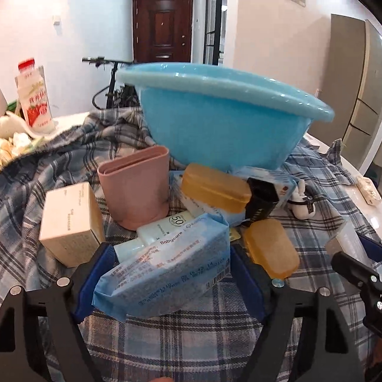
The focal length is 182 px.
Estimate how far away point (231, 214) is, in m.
0.143
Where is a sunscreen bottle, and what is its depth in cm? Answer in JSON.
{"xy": [158, 230], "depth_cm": 14.6}
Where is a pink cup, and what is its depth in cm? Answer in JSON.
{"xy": [137, 185], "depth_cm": 14.6}
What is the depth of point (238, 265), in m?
0.091
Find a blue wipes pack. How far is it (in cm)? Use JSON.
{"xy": [167, 266], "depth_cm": 8.1}
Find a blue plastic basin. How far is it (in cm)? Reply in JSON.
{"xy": [223, 117], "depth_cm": 13.8}
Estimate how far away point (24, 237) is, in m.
0.116
